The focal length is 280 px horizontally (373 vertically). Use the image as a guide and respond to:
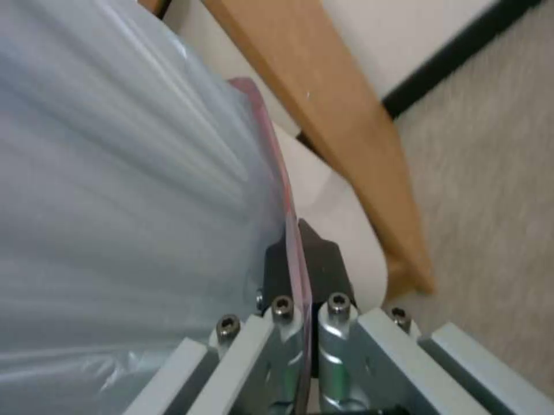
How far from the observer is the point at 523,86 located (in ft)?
1.51

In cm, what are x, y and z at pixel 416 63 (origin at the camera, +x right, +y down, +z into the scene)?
(31.1, -24.6, 62.0)

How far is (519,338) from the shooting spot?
320 mm

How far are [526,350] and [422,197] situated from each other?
0.23m

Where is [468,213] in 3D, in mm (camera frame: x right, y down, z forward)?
(294, 3, 428)

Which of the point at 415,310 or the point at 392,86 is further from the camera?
the point at 392,86

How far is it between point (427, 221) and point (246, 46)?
37.6 cm

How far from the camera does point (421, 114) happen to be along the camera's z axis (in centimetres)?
59.4

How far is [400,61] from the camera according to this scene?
62.0 centimetres

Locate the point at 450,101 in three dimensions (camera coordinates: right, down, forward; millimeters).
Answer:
(345, -164, 554)

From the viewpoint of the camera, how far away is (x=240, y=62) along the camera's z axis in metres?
0.27

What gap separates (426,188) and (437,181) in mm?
20

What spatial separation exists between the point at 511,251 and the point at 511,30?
1.173ft

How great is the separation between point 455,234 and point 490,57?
30.0 centimetres

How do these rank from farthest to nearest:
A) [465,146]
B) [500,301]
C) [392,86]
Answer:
[392,86]
[465,146]
[500,301]

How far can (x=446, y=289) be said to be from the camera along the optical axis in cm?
40.1

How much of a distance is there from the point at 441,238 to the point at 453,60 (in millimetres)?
335

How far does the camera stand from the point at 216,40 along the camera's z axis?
26.2cm

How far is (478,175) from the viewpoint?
0.45 m

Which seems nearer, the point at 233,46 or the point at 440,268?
the point at 233,46

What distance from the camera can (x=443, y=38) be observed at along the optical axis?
58.9cm

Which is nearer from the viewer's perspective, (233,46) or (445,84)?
(233,46)

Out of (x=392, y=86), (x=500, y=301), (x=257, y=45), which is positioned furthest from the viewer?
(x=392, y=86)
